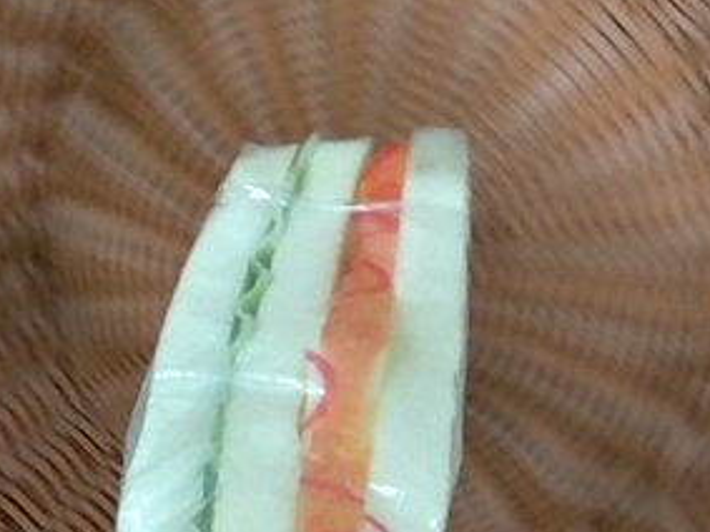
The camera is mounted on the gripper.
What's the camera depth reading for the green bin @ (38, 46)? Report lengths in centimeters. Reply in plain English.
I can't find the green bin in this picture.

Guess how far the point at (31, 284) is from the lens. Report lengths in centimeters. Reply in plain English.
In camera coordinates, the point at (31, 284) has a depth of 32.2 centimetres.

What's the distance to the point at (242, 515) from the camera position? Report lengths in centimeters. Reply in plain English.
The distance from the camera to the point at (242, 515) comes out to 13.9 centimetres.

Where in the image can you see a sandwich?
(297, 518)

